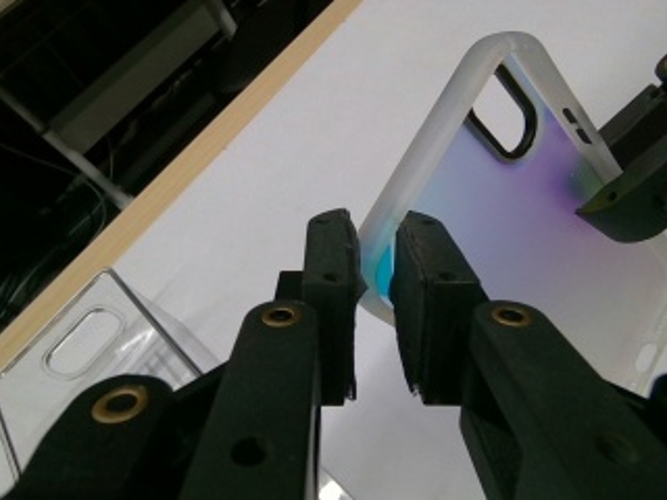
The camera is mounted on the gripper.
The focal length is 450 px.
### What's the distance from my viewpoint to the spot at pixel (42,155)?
163 centimeters

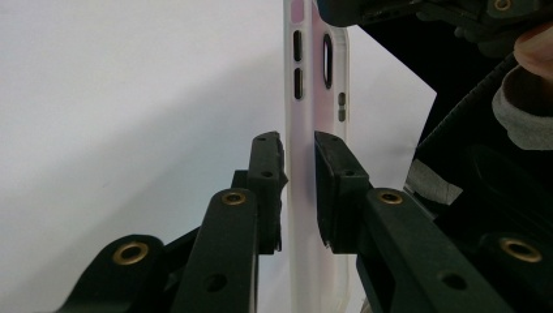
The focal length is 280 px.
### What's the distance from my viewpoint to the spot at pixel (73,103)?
20 centimeters

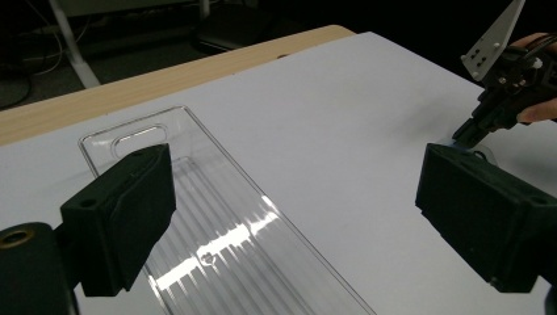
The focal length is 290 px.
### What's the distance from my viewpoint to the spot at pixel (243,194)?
31 centimeters

